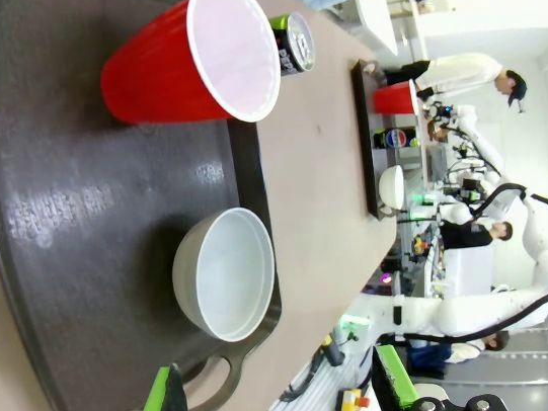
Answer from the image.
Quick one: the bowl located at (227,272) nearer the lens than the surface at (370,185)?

Yes.

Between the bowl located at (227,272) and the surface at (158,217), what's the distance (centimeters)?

9.5 cm.

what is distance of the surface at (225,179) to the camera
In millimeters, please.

378 mm.

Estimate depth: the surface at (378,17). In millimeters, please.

1217 mm.

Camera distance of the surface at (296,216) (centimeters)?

52.5 cm.

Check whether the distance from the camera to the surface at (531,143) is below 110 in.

No.

